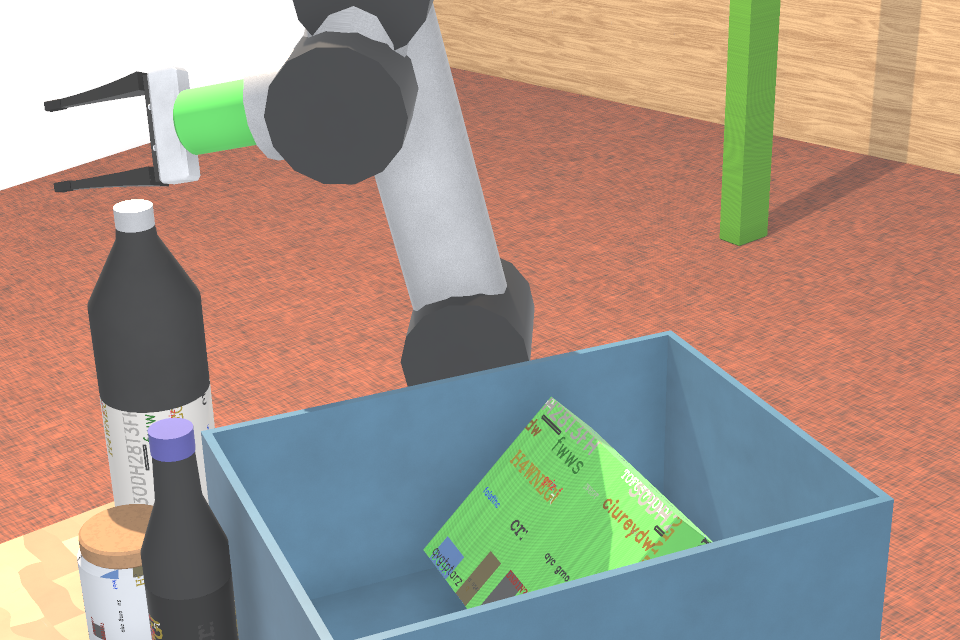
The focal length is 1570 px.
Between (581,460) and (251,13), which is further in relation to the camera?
(251,13)

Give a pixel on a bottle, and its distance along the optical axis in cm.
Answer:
[184, 546], 105.5 cm

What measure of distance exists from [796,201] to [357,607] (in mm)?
2862

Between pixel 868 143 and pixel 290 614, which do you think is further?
pixel 868 143

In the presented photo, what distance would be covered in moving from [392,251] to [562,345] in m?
0.646

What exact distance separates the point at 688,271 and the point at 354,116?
94.61 inches

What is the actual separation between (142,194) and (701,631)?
10.670 ft

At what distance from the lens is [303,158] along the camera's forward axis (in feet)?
3.959

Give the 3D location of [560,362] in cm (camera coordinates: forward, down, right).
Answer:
(126.7, 3.4, 6.5)

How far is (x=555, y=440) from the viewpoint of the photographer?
3.973 ft

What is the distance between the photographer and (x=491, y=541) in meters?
1.198

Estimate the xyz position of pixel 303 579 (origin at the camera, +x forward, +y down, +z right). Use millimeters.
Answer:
(1246, 206, -140)

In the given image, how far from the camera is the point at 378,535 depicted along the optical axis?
1259 mm

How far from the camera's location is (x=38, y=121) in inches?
163.85

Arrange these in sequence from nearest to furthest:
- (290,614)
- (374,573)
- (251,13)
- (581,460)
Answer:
(290,614) → (581,460) → (374,573) → (251,13)

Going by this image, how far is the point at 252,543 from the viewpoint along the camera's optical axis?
1065 mm

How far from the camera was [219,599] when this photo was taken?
1080mm

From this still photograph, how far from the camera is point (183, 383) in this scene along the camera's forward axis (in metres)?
1.232
